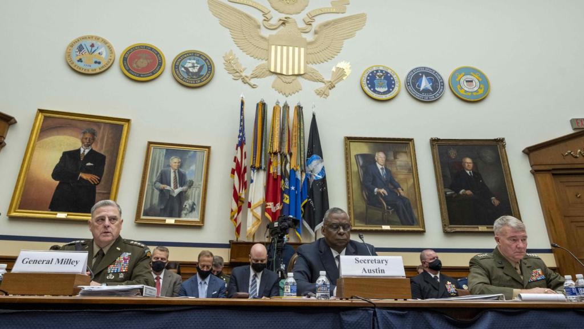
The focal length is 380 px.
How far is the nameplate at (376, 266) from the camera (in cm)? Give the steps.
Edges: (339, 266), (404, 266)
Physical size ~ 36.0 cm
Size in the image = 404 - 339 = 65 px
Depth = focal length * physical size / size in the image = 380 * 36.0 / 65 = 210.5 cm
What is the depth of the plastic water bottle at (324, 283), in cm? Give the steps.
Edges: (323, 270), (322, 299)
Physical size ~ 17.0 cm
Size in the image = sqrt((323 - 322)**2 + (299 - 270)**2) = 29 px
Depth = focal length * physical size / size in the image = 380 * 17.0 / 29 = 222.8 cm
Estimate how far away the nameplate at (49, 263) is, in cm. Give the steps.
Edges: (15, 261), (87, 262)
Physical size ~ 37.6 cm
Size in the image = sqrt((87 - 15)**2 + (262 - 261)**2) = 72 px
Depth = focal length * physical size / size in the image = 380 * 37.6 / 72 = 198.4 cm
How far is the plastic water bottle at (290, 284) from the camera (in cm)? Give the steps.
Edges: (290, 272), (289, 296)
Physical size ~ 16.5 cm
Size in the image = sqrt((290 - 289)**2 + (296 - 272)**2) = 24 px
Depth = focal length * physical size / size in the image = 380 * 16.5 / 24 = 261.2 cm
